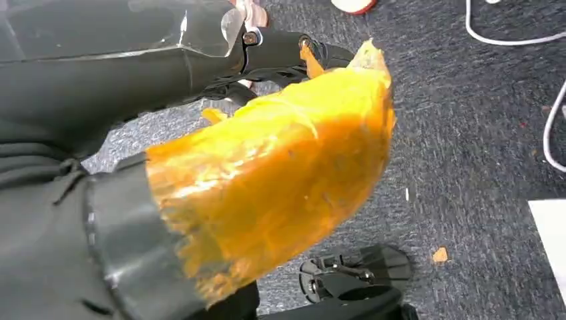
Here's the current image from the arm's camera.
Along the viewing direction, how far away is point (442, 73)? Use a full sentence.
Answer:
Along the camera's viewing axis, point (442, 73) is 0.567 m out.
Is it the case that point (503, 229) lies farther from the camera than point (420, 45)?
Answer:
no
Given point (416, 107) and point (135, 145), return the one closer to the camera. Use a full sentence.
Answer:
Between point (416, 107) and point (135, 145), the lens is nearest to point (416, 107).
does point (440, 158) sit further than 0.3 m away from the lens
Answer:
yes
